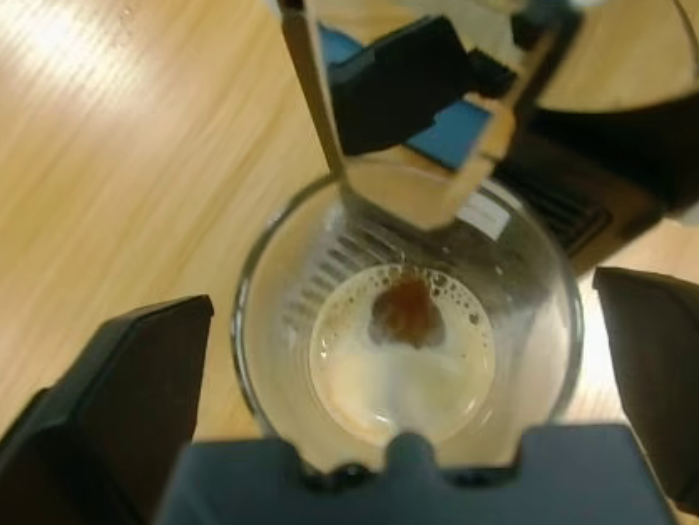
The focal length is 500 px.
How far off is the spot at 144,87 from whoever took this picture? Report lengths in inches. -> 9.8 in
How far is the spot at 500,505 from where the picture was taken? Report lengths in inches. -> 1.8 in
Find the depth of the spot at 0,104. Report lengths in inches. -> 9.9 in
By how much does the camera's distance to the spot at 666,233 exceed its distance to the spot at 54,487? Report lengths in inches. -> 5.4 in
